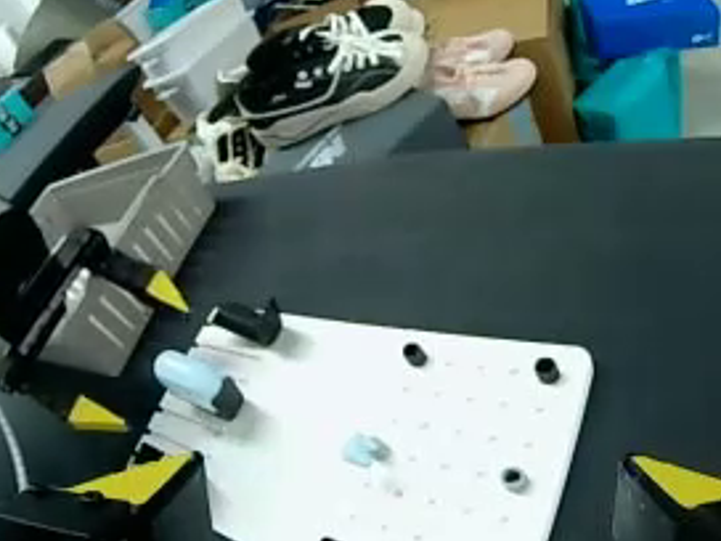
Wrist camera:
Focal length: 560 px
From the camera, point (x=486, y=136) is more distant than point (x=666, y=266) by 22.8 inches.
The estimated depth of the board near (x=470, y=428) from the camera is 11.0 inches.
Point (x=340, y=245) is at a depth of 17.5 inches.
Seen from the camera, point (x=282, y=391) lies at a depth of 14.1 inches.
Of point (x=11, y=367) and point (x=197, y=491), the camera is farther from point (x=11, y=367).
